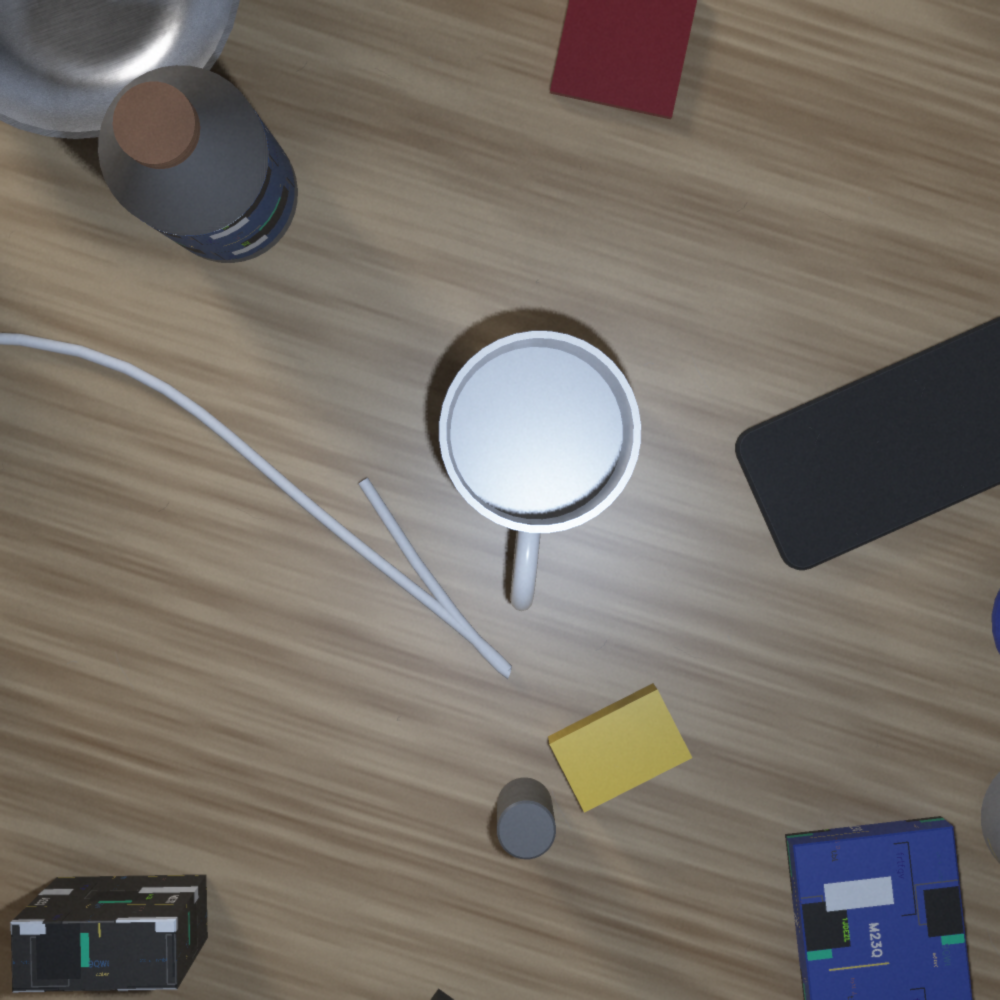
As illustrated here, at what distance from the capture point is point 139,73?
35.44 inches

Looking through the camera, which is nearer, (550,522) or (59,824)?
(550,522)

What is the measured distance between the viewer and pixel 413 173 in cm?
90.9

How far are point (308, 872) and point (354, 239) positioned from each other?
0.297m

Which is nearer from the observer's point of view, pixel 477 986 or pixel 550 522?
pixel 550 522

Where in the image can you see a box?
[110,933]

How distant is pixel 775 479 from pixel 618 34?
21.7 centimetres

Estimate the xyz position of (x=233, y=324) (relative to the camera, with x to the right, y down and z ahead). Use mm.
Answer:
(-124, -82, 911)

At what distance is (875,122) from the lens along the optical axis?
90.9 centimetres

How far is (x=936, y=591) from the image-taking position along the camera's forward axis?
0.915m

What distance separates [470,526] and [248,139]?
0.230 meters

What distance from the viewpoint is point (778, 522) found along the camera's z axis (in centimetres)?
90.6

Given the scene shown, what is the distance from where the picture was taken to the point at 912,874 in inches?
35.09

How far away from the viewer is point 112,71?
2.965 feet

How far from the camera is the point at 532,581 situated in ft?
2.782

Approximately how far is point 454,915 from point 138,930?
16.0 cm

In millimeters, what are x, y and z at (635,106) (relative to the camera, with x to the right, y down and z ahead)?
(62, -181, 902)
